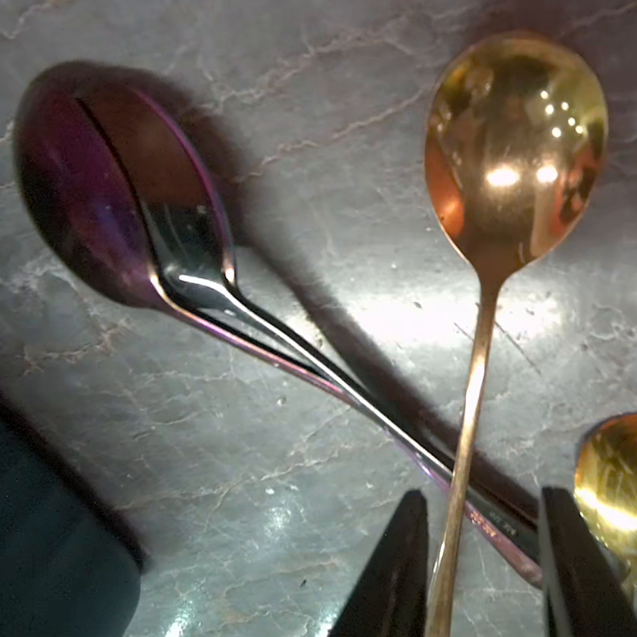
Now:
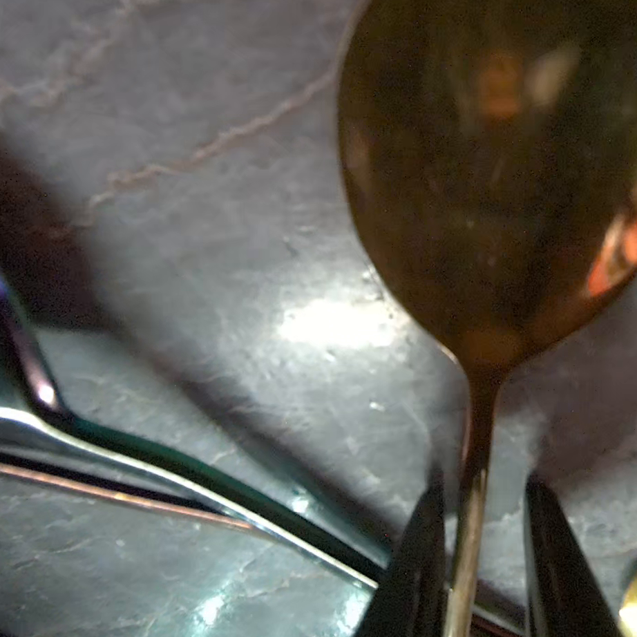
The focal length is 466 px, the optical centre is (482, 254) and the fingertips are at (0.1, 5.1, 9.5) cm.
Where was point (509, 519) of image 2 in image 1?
[500, 398]
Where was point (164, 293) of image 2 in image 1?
[295, 221]
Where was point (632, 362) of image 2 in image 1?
[581, 280]
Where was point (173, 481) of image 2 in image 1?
[294, 346]
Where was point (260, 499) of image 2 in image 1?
[339, 369]
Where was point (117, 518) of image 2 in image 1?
[222, 393]
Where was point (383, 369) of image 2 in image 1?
[425, 280]
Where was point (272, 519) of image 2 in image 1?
[347, 383]
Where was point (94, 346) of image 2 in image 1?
[242, 255]
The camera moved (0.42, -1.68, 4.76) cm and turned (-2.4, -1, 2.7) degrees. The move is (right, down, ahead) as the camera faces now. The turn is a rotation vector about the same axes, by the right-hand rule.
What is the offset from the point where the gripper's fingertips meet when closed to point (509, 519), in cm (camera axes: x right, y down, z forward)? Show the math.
Same point in image 1: (500, 398)
Lens distortion: small
Corrected for the turn = (500, 398) rotated by (2.4, 1, -2.7) degrees = (514, 376)
Shift in y = 376 - 519 = -143 px
Pixels from centre = 376 - 254 = 122 px
Depth = (focal length × move down - pixels from centre × move ahead) / shift = (466 × (-1.68) - 122 × 4.76) / (-143) = (-782.88 - 580.72) / (-143) = -1363.6 / (-143) = 9.5 cm
Right of the camera ≈ 0.5 cm
Down from the camera ≈ 5.1 cm
From the fingertips = (right, down, depth) - fingertips = (0.5, 5.1, 9.5) - (0.1, 5.1, 9.5) = (0.4, 0.0, 0.0) cm
Between the fingers? yes
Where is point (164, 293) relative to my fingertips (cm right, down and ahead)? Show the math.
Same point in image 1: (295, 221)
Lens distortion: small
Corrected for the turn = (295, 221) rotated by (2.4, 1, -2.7) degrees = (302, 210)
Shift in x = 302 - 164 = 138 px
Pixels from centre = 302 - 482 = -180 px
Depth = (focal length × move right - pixels from centre × move ahead) / shift = (466 × 0.42 - (-180) × 4.76) / 138 = (195.72 - (-856.8)) / 138 = 1052.52 / 138 = 7.6 cm
Right of the camera = (x - centre x) × depth / focal length = (164 - 482) × 7.6 / 466 = -5.2 cm
Down from the camera = (y - centre y) × depth / focal length = (293 - 254) × 7.6 / 466 = 0.6 cm
From the fingertips = (right, down, depth) - fingertips = (-5.2, 0.6, 7.6) - (0.1, 5.1, 9.5) = (-5.3, -4.5, -1.9) cm
Between the fingers? no
